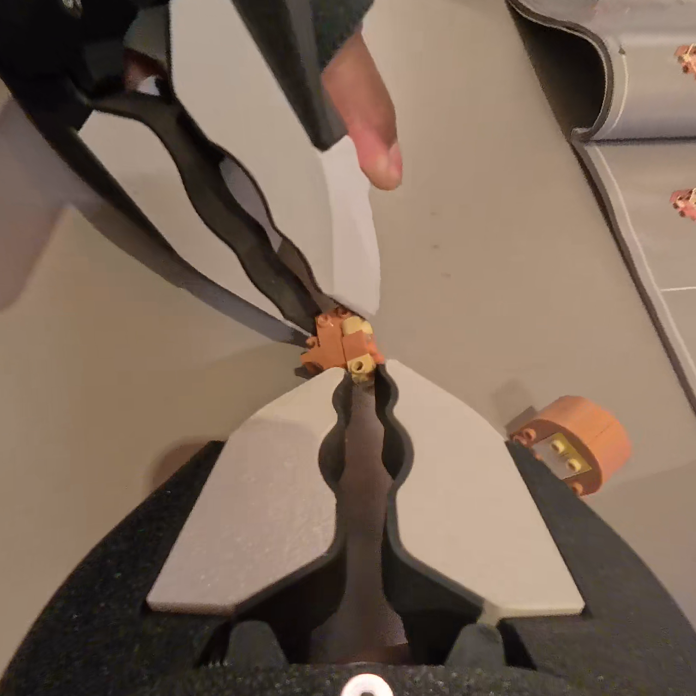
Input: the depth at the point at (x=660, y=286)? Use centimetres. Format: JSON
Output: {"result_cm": 20.7}
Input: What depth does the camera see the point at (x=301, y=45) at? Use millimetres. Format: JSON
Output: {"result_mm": 104}
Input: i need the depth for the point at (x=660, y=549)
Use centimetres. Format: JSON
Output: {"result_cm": 15.2}
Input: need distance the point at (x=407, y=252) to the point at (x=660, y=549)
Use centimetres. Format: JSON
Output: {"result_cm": 15.8}
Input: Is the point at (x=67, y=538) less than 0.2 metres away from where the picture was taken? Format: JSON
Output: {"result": true}
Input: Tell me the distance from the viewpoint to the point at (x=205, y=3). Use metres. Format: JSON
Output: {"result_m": 0.105}
